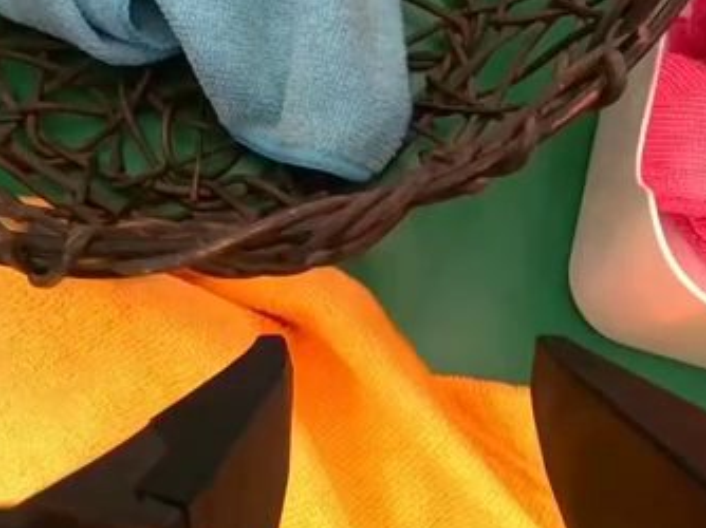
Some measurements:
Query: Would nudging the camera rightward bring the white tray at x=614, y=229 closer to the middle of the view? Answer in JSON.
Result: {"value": "yes"}
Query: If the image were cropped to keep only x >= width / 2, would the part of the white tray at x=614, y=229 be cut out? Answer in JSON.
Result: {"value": "no"}
